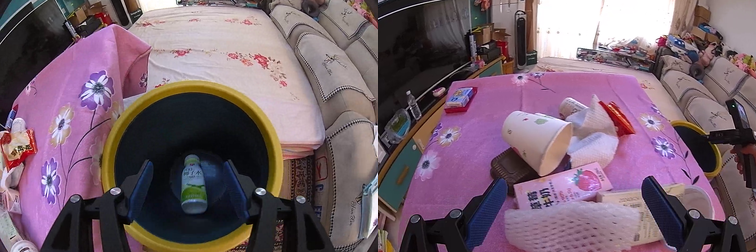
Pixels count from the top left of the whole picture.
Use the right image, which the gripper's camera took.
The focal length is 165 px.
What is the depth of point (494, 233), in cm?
17.0
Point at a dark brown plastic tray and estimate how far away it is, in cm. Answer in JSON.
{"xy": [509, 169], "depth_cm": 21.8}
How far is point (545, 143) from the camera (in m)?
0.20
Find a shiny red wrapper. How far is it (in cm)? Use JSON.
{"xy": [615, 117], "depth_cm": 27.6}
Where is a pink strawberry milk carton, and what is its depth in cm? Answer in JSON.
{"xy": [562, 190], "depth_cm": 19.3}
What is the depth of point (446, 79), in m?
1.23
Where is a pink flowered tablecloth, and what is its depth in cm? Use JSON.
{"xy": [456, 196], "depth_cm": 19.7}
